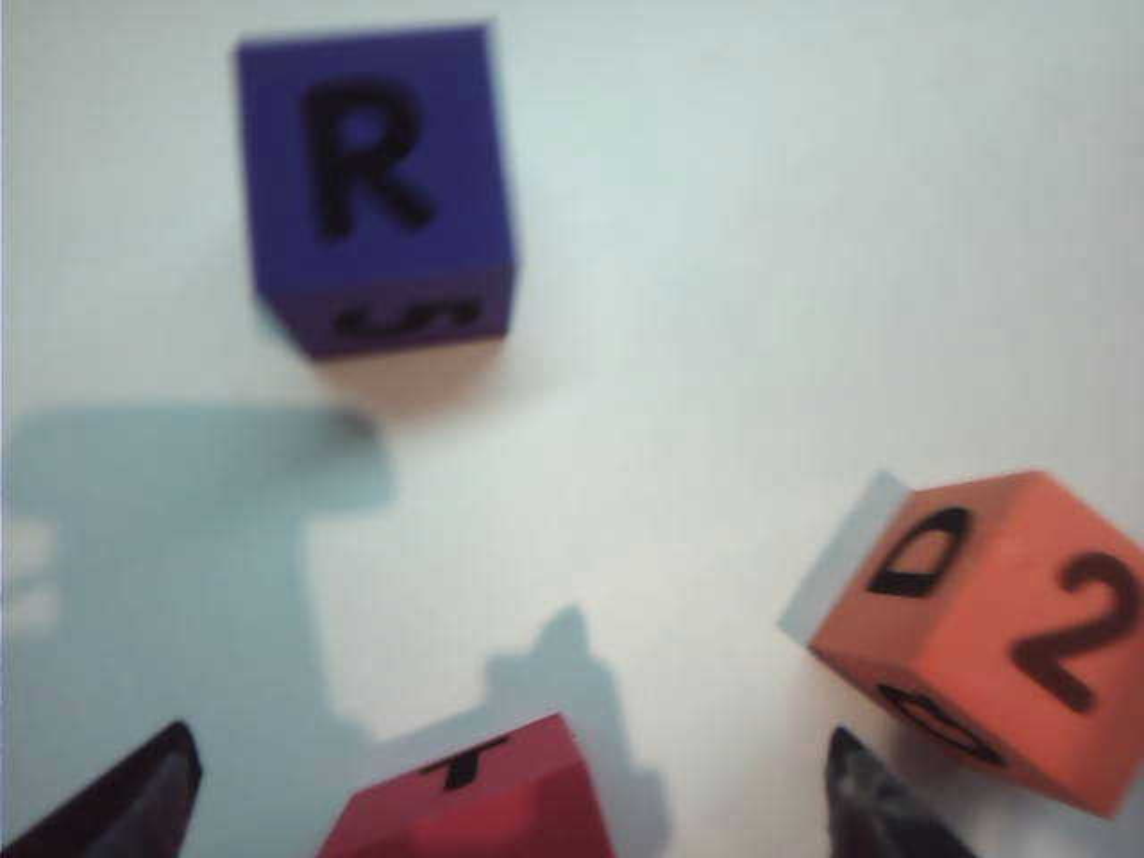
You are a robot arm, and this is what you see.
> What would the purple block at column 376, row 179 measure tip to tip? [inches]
2.6 inches
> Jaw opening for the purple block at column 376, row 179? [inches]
1.9 inches
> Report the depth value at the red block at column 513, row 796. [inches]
5.6 inches
